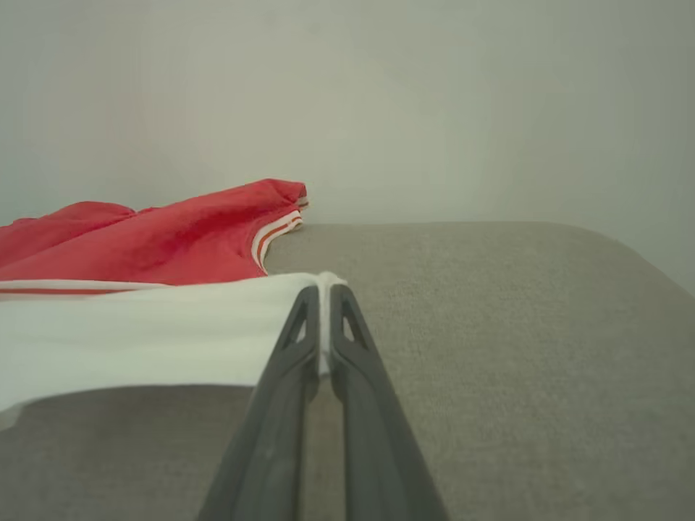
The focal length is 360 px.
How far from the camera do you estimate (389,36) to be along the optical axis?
43.0 centimetres

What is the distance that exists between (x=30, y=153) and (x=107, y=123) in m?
0.133

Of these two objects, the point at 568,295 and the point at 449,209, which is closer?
the point at 568,295

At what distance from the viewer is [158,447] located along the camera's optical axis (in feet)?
0.507

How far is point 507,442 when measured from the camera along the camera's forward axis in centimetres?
16.8

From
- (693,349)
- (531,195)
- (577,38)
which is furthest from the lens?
(531,195)

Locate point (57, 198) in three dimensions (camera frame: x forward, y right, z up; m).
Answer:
(0.518, -0.438, 0.094)

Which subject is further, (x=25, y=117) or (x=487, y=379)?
(x=25, y=117)

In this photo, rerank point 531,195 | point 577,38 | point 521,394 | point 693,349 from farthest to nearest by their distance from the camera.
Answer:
point 531,195 > point 577,38 > point 693,349 > point 521,394

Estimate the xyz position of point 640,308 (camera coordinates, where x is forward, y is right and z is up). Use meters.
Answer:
(0.282, 0.237, -0.039)

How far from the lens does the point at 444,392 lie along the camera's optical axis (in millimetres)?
192

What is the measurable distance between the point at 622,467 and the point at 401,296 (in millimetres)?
161

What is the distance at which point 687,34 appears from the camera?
1.369 feet

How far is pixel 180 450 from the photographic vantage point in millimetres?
152

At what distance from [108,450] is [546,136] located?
55.8 cm

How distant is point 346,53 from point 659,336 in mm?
424

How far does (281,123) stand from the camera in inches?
18.75

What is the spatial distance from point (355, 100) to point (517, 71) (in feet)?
0.654

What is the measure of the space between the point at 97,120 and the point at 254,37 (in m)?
0.241

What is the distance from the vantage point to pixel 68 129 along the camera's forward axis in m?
0.475

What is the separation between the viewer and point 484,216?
1.741 feet

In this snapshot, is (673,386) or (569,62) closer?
(673,386)

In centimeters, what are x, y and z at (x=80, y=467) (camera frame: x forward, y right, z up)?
(14.4, -12.0, -9.3)
